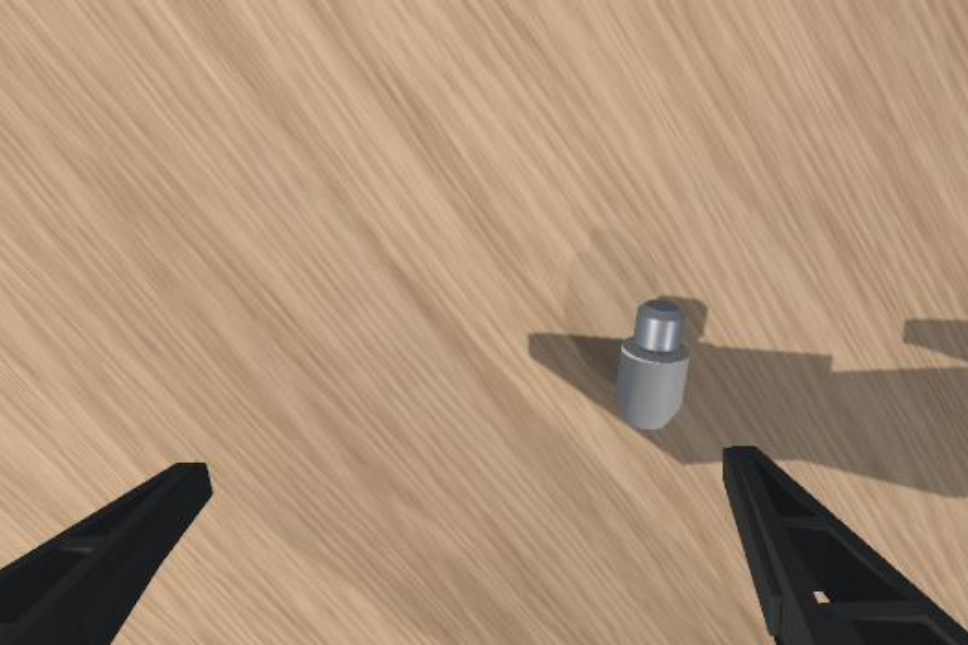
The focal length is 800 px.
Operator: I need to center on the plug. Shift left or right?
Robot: right
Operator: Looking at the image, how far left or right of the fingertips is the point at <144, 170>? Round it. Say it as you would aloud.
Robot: eleven centimetres to the left
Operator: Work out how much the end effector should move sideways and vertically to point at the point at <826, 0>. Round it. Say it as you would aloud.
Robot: nine centimetres to the right / eight centimetres up
